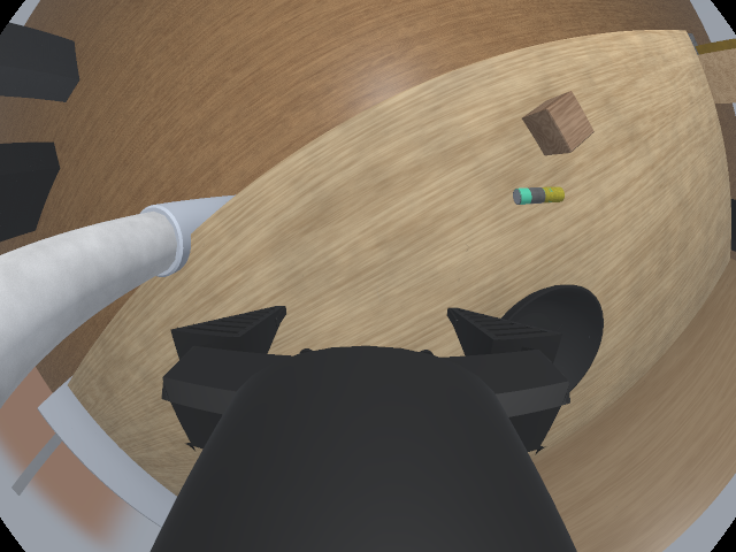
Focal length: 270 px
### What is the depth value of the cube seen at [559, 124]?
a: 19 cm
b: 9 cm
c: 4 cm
a

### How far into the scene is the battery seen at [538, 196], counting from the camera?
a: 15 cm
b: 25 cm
b

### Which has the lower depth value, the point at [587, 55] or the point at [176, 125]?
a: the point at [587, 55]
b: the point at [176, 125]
a

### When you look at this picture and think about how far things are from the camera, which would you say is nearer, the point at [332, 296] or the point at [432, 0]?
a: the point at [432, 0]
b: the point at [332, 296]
b

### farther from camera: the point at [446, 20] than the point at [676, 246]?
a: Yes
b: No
a

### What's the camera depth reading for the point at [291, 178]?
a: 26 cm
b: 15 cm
a

